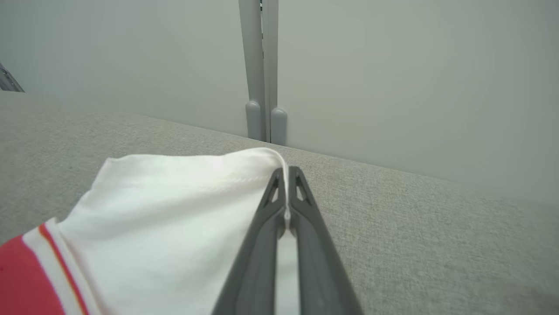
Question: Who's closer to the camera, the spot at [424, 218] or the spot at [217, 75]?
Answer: The spot at [424, 218]

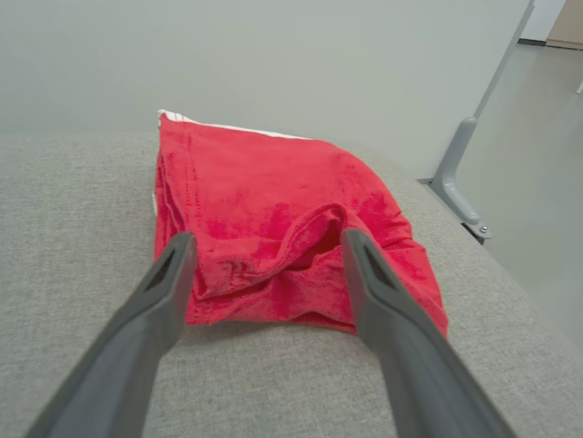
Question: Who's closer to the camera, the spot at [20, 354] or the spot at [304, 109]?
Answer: The spot at [20, 354]

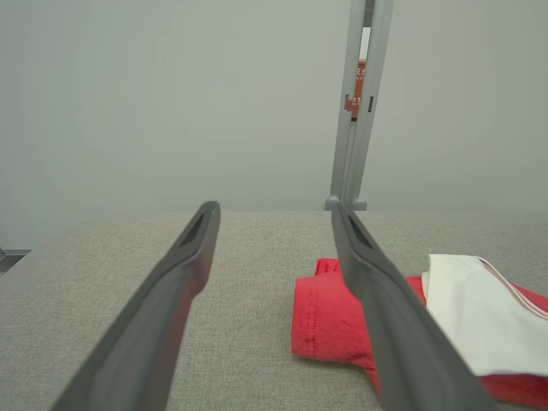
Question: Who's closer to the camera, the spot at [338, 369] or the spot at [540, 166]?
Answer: The spot at [338, 369]

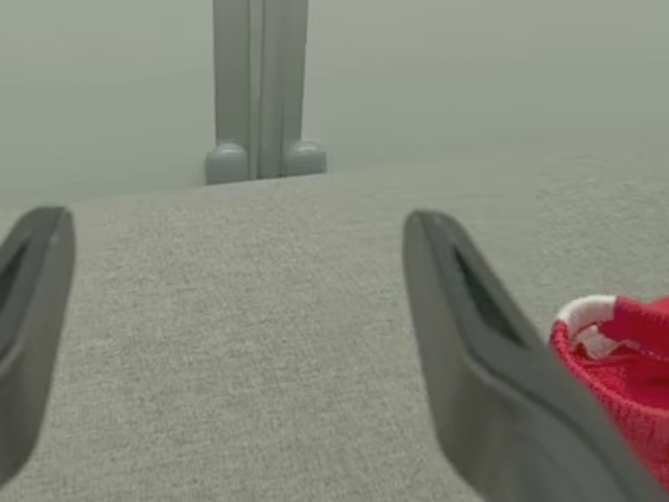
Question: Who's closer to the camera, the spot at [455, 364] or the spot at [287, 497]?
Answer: The spot at [455, 364]

